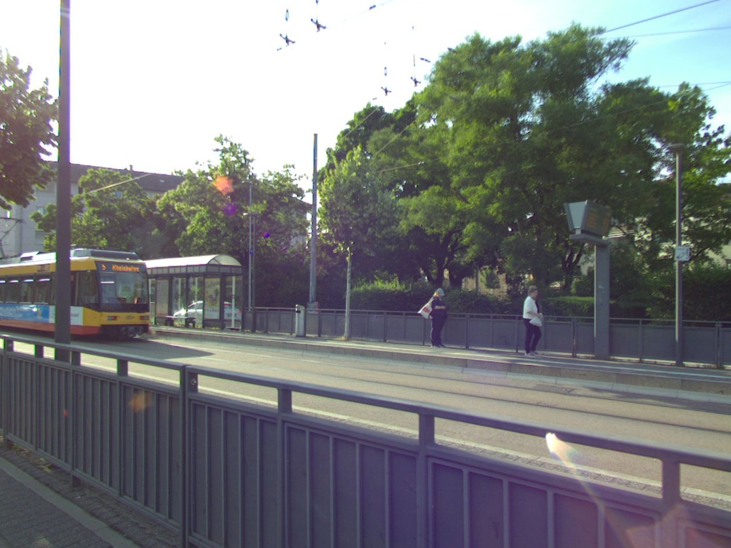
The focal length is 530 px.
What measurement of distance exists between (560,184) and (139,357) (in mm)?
18238

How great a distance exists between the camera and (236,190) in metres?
35.2

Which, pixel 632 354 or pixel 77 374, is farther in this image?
pixel 632 354

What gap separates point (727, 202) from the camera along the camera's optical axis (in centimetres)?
3308

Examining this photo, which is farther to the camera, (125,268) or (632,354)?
(125,268)

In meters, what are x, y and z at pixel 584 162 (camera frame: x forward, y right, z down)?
(21.09, 8.48, -4.22)

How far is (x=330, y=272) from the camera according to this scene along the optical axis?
35.2m

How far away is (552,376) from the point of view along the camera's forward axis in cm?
1040

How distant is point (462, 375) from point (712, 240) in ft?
98.2

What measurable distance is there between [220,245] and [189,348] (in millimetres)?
19143

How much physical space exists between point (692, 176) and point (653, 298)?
570 inches

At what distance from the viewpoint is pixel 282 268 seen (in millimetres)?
34421

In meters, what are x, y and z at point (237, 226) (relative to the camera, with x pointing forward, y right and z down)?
(34.91, -8.64, -3.11)

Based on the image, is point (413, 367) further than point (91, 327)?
No

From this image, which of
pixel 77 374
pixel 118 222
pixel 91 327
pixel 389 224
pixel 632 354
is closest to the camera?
pixel 77 374

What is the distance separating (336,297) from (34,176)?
2552cm

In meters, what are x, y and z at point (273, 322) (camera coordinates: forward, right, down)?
(19.83, -3.52, 1.79)

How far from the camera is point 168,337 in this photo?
19239mm

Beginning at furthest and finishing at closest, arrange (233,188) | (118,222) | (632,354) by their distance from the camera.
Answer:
(118,222)
(233,188)
(632,354)

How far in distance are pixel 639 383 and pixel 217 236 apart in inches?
1239

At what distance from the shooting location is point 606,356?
12309 millimetres

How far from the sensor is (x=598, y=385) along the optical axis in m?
9.81

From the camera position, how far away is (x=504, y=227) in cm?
2259
